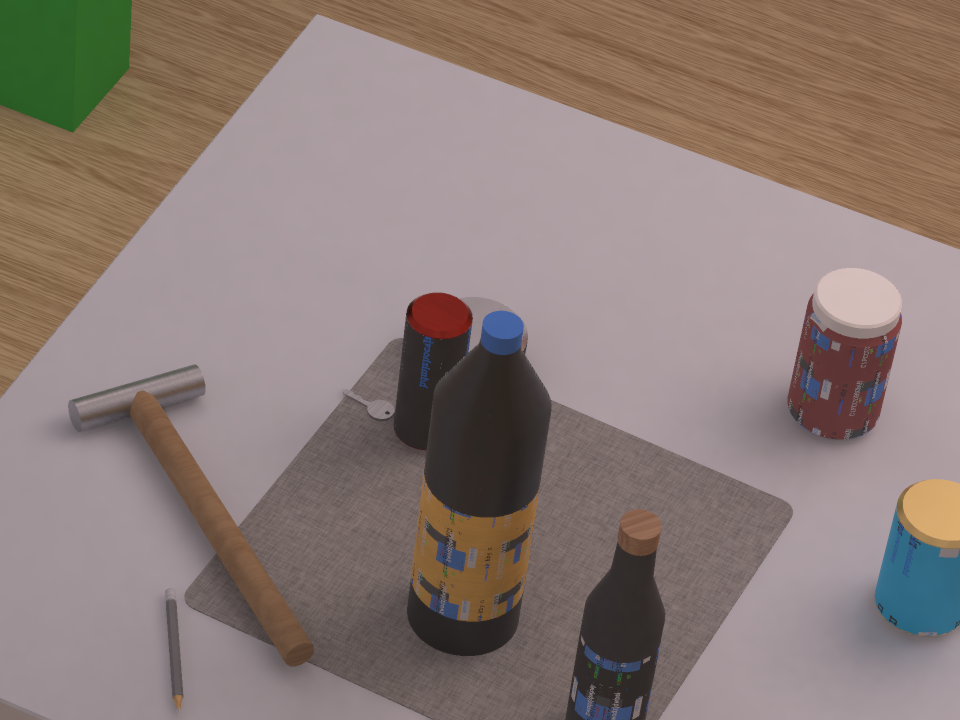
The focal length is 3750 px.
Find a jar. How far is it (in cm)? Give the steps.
Location: (845, 353)
Endpoints: (825, 437), (865, 270)
Span in the image = √((865 − 825)² + (437 − 270)²) = 172 px
True span ≈ 14.5 cm
Depth = focal length × true span ÷ span in the image = 3750 × 14.5 ÷ 172 = 316.1 cm
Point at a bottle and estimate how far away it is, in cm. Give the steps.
Location: (621, 630)
Endpoints: (584, 611), (663, 625)
Span in the image = √((663 − 584)² + (625 − 611)²) = 80 px
True span ≈ 5.8 cm
Depth = focal length × true span ÷ span in the image = 3750 × 5.8 ÷ 80 = 271.9 cm
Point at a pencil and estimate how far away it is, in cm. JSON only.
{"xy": [174, 647], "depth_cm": 286.7}
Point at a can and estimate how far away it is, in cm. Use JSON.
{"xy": [428, 360], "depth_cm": 298.1}
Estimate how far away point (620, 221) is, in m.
3.284
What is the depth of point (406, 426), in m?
3.039
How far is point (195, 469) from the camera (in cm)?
298.0
